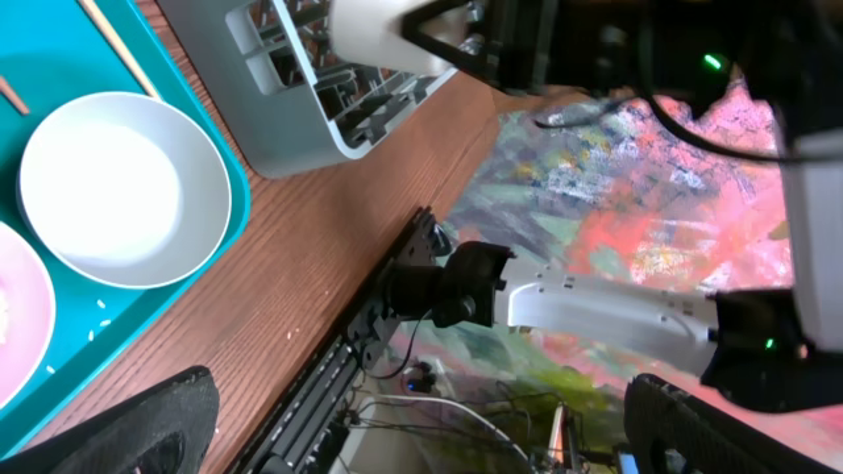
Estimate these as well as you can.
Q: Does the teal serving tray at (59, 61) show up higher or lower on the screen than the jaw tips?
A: Higher.
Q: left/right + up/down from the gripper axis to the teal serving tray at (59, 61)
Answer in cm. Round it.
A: Left by 23 centimeters, then up by 6 centimeters.
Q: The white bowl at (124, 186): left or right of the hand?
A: Left.
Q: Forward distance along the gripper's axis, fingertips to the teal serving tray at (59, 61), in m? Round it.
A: 0.21 meters.
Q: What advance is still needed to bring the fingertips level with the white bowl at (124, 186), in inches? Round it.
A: 8 inches.
